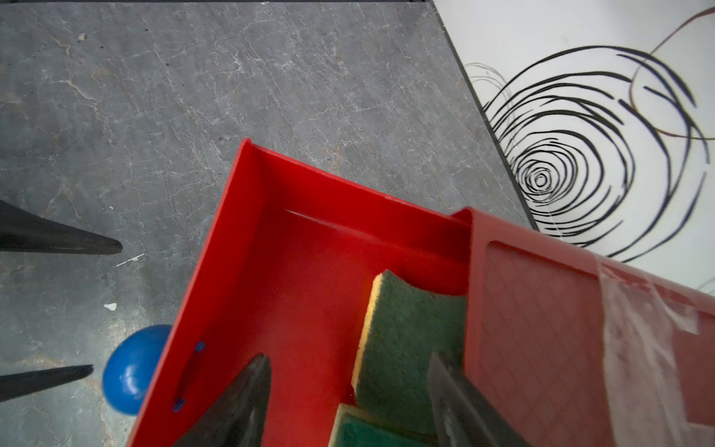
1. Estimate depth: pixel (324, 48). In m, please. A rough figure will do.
0.40 m
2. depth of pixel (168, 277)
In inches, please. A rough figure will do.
11 in
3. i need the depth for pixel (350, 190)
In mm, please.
124 mm
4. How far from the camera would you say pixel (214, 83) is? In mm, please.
339 mm
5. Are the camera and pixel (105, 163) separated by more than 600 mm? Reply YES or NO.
NO
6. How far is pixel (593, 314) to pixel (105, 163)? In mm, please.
436 mm
